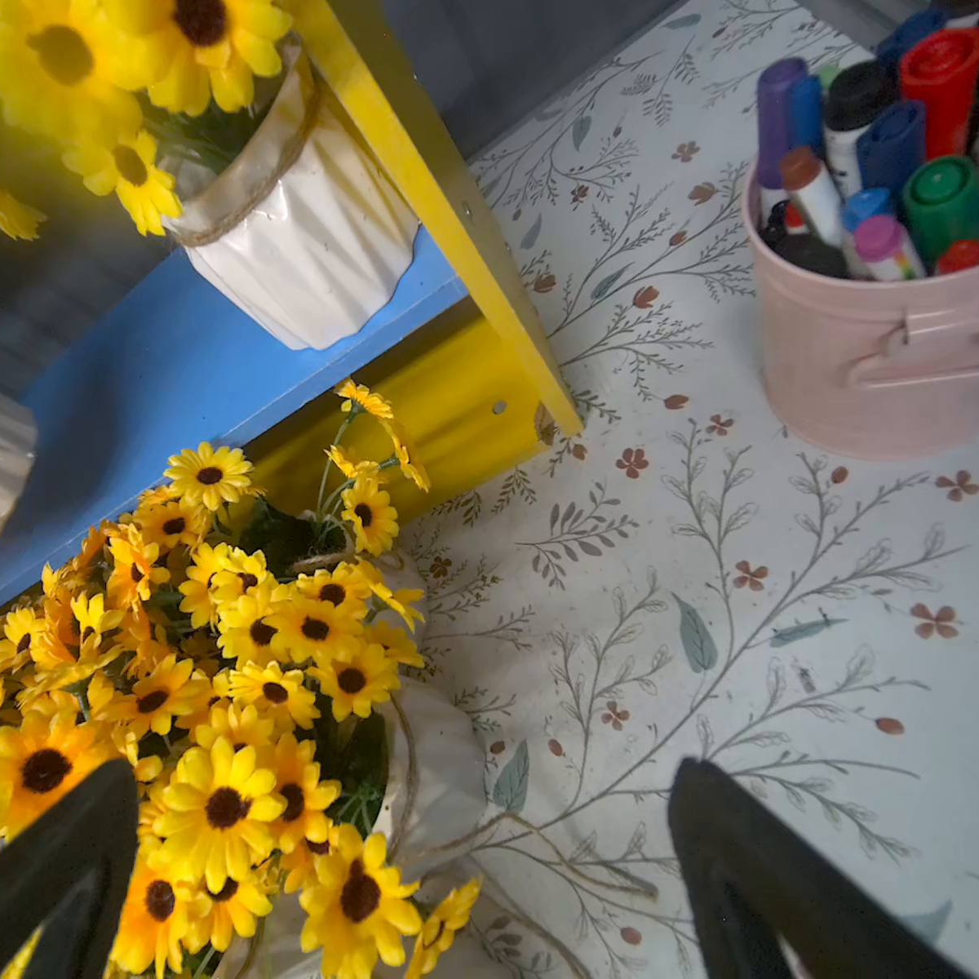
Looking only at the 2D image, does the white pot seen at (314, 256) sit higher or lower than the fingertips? The white pot seen at (314, 256) is higher in the 2D image.
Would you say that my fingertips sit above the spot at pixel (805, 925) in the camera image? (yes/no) Yes.
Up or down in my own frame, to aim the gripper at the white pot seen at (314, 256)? The gripper should go up.
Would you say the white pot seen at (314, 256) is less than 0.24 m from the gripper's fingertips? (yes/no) yes
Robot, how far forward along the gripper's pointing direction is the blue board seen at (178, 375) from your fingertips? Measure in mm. Estimated 261 mm.
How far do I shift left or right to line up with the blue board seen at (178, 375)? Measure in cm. Best guess: 14.5 cm to the left.
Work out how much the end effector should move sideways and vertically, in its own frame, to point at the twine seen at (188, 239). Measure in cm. The gripper should go 9.0 cm to the left and 7.0 cm up.
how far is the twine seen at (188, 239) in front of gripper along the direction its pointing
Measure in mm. Close to 170 mm.
